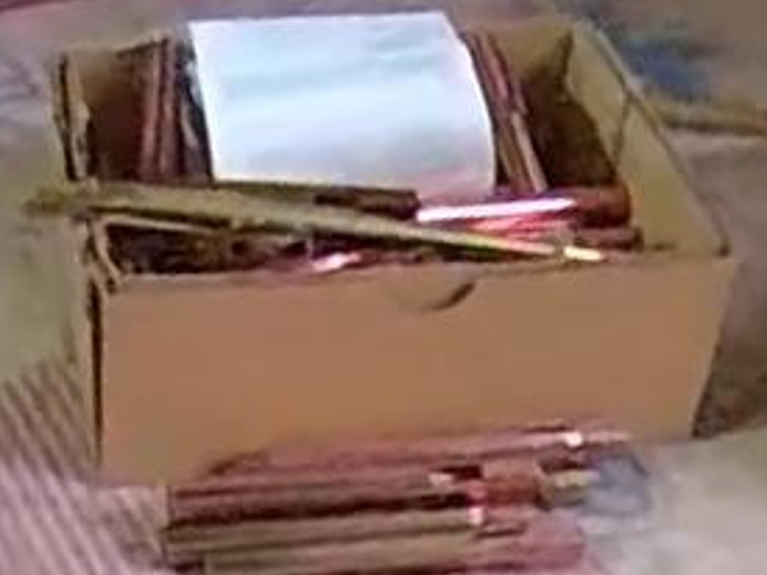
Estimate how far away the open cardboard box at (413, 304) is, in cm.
55.1
